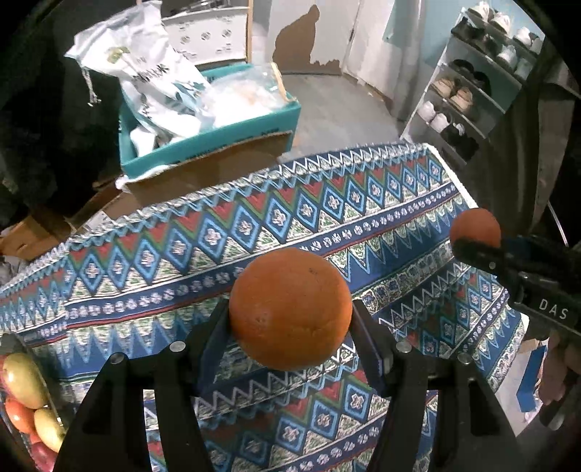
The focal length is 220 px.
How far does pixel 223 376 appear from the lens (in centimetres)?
16.6

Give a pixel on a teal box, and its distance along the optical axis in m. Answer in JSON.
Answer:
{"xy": [214, 134], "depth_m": 0.324}

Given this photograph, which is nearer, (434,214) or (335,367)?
(335,367)

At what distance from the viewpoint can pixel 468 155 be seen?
688 millimetres

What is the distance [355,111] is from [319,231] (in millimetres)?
1173

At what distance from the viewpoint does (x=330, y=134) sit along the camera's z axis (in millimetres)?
920

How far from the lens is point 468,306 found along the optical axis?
221 millimetres

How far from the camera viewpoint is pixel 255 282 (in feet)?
0.304

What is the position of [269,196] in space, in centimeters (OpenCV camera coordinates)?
(-2.1, -5.1, 22.8)

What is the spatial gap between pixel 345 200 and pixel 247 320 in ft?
0.698

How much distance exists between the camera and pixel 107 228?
185 mm

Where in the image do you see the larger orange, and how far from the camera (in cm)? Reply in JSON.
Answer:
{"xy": [291, 309], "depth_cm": 8.6}

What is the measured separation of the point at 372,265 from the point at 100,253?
30.1 centimetres

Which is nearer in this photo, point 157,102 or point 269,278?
point 269,278

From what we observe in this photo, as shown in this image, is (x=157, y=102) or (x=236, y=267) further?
(x=157, y=102)

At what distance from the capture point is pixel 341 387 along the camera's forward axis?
0.176 m

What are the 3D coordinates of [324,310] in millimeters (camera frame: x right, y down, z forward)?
(15, 27, 89)

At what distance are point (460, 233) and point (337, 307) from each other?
11.7cm

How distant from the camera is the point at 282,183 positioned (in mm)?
238
